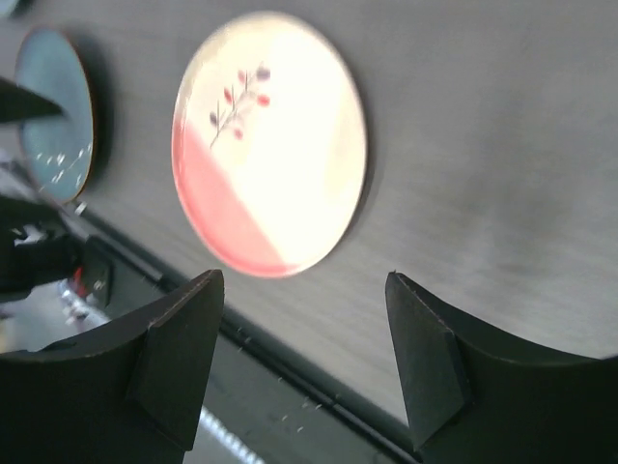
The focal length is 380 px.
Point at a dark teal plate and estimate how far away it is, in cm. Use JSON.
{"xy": [56, 142], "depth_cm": 51.6}
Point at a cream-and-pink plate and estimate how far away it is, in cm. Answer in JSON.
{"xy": [268, 139], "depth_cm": 31.7}
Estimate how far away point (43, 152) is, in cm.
52.7
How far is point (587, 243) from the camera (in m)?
0.21
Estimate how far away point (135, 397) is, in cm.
7.5
